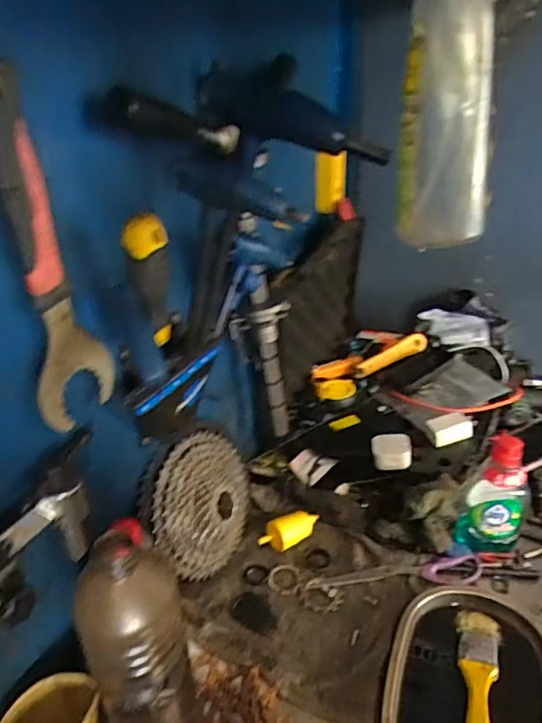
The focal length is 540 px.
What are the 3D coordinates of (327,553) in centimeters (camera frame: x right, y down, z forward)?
(7.2, 24.3, 66.4)

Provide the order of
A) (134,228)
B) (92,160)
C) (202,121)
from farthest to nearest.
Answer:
1. (202,121)
2. (92,160)
3. (134,228)

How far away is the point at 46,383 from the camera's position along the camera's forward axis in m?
0.411

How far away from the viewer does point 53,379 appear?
41.3cm

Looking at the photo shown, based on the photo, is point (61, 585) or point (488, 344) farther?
point (488, 344)

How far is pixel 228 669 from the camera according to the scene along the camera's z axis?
541 millimetres

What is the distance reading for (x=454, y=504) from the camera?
2.076ft

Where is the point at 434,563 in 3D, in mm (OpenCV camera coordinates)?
(195, 241, 625)

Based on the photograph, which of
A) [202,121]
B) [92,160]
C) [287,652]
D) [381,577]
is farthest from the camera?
[381,577]

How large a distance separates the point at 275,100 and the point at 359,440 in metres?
0.487

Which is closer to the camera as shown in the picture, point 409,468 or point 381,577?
point 381,577

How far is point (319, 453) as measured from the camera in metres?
0.769

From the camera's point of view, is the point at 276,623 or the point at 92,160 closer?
the point at 92,160

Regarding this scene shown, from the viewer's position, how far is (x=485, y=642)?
0.533m

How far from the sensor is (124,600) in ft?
1.163

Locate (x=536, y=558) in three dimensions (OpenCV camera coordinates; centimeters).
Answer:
(32.1, 23.8, 63.5)

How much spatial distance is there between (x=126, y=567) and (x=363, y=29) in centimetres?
66.7

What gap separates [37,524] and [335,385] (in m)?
0.519

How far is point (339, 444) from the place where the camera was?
778mm

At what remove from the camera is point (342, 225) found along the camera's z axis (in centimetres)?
84.7

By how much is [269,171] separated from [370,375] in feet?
1.154

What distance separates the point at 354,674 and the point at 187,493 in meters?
0.253

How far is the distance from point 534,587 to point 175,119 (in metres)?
0.607
